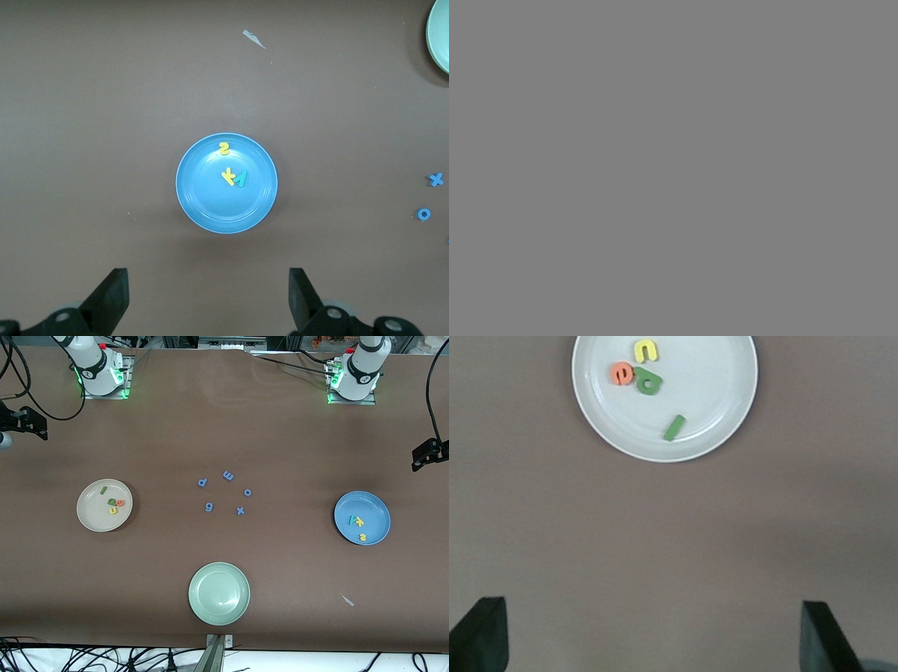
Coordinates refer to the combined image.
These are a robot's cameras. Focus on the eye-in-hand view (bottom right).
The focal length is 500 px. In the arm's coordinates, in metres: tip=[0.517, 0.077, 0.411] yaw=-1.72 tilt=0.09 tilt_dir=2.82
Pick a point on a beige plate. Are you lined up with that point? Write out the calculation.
Beige plate: at (703, 338)
Going straight down, the gripper lands at: (683, 408)
Offset right in the picture ~ 0.023 m
Offset up in the picture ~ 0.078 m
Picture right, in the arm's axes = (cos(yaw), sin(yaw)) = (cos(-1.72), sin(-1.72)) = (-0.149, -0.989)
Picture up, in the arm's axes = (-sin(yaw), cos(yaw)) = (0.989, -0.149)
Move = offset right * picture right + offset up * picture up = 0.023 * (-0.149, -0.989) + 0.078 * (0.989, -0.149) = (0.074, -0.034) m
New position = tip + move = (0.517, 0.077) + (0.074, -0.034) = (0.591, 0.043) m
Distance to move = sqrt(0.074**2 + (-0.034)**2) = 0.081 m
Lined up (within 0.02 m)? 0.081 >= 0.02, so no
